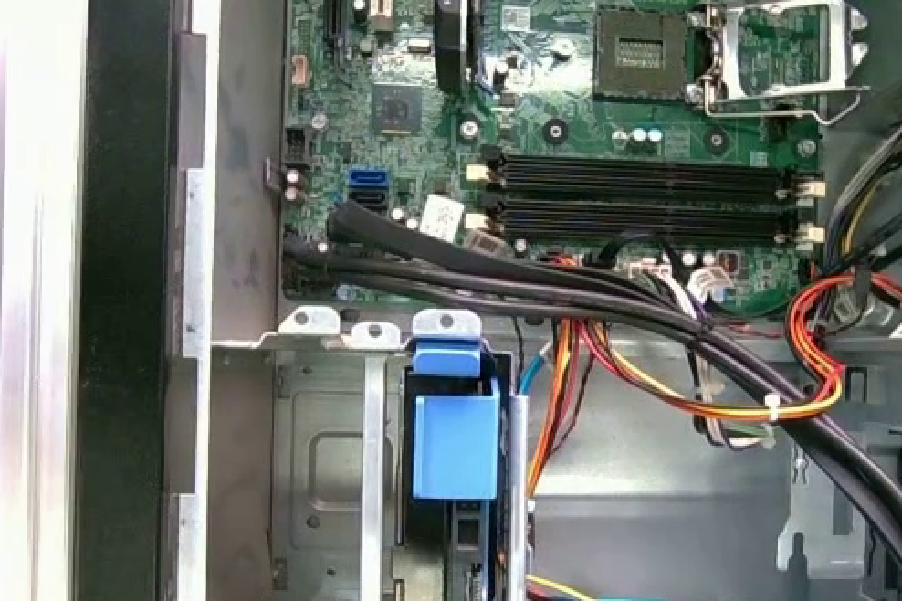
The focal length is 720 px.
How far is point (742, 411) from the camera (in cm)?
24.9
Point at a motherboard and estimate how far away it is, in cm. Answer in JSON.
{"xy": [497, 63], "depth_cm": 32.5}
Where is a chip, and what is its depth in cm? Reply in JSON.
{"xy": [639, 52], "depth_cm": 33.2}
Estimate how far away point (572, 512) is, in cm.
34.7
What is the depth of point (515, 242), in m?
0.32
